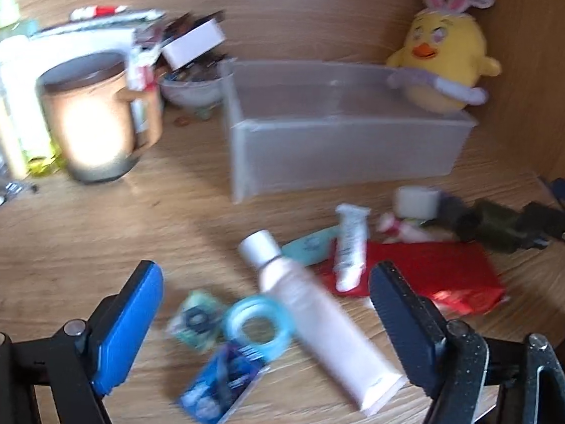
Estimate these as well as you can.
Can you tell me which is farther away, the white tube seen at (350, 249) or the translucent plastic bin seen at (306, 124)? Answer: translucent plastic bin
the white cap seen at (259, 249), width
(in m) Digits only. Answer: 0.025
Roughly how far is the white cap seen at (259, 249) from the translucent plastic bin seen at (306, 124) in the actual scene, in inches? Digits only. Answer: 4.0
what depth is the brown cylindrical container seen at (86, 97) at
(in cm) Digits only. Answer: 21.9
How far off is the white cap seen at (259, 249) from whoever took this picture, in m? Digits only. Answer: 0.208
